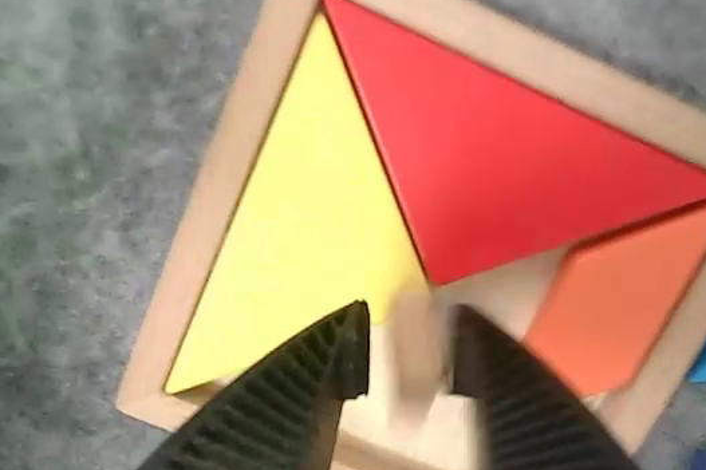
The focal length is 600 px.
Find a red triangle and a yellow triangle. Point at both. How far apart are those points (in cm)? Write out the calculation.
Red triangle: at (504, 174), depth: about 13.7 cm
Yellow triangle: at (316, 240), depth: about 14.4 cm
Gap in the image plane: about 4.6 cm
Depth gap = 14.4 - 13.7 = 0.7 cm
Total distance = sqrt(gap in the image plane^2 + depth gap^2) = sqrt(4.6^2 + 0.7^2) = 4.7 cm
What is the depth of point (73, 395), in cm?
16.4
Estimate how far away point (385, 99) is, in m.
0.13
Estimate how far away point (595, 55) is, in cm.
14.0
